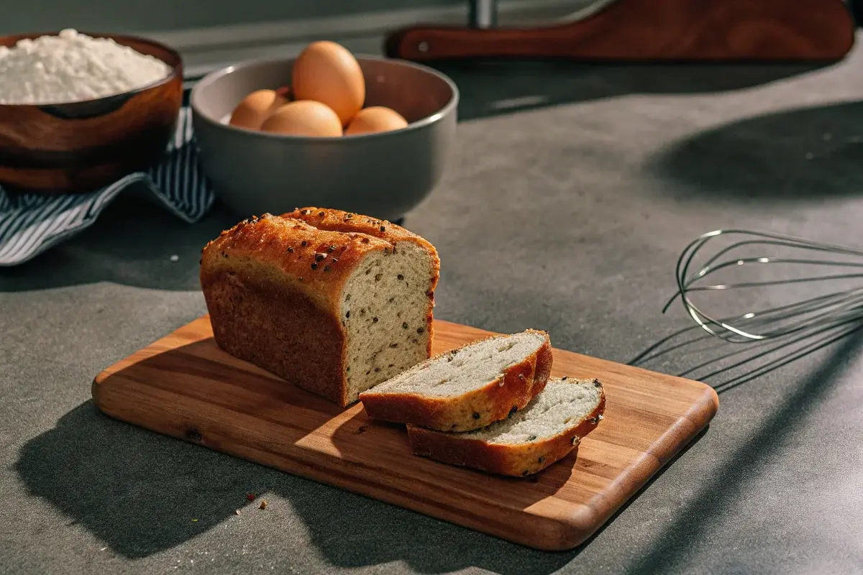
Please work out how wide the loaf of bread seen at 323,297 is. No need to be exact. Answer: 4 inches
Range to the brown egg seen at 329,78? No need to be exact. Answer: 39 inches
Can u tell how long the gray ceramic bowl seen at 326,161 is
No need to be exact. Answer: 6 inches
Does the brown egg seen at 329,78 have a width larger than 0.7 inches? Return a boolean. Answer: true
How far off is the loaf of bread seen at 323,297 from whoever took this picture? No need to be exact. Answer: 31 inches
